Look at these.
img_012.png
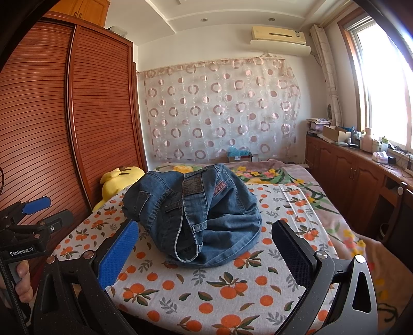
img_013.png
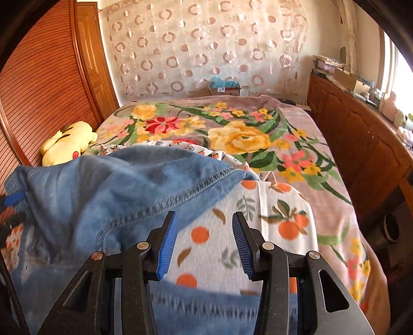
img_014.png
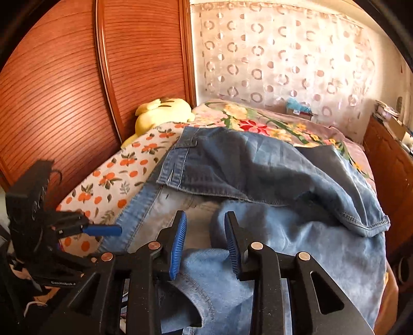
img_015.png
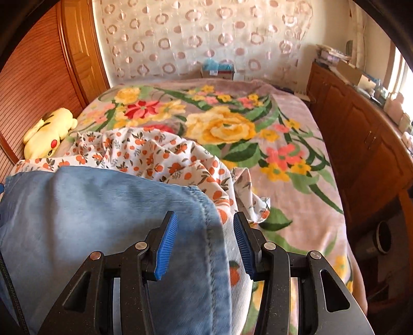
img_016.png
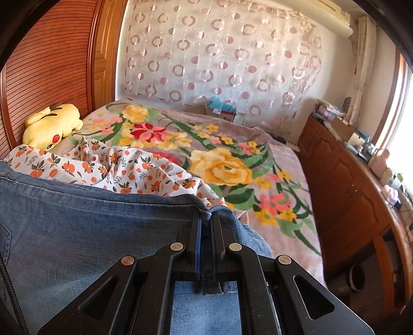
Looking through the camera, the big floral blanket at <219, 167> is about 2.5 feet away.
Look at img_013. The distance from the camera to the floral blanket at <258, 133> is 2.6 feet.
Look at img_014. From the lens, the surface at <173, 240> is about 0.3 feet away.
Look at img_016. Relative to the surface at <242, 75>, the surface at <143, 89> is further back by 1.0 feet.
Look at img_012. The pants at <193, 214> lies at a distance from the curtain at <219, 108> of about 7.0 feet.
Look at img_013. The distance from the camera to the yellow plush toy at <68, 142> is 2.0 feet.
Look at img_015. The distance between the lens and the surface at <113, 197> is 0.5 feet.
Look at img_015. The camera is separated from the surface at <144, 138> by 1.9 feet.
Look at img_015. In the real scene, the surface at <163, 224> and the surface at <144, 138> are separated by 1.8 feet, point to point.
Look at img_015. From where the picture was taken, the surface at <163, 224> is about 0.3 feet away.
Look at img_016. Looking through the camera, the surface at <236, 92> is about 5.2 feet away.
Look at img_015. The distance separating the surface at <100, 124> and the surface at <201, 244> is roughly 2.9 feet.
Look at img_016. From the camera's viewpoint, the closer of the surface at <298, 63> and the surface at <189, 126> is the surface at <189, 126>.
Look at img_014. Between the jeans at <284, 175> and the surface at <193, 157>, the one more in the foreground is the jeans at <284, 175>.
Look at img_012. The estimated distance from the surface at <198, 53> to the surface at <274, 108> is 4.4 feet.
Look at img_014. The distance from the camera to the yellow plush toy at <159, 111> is 2.6 feet.
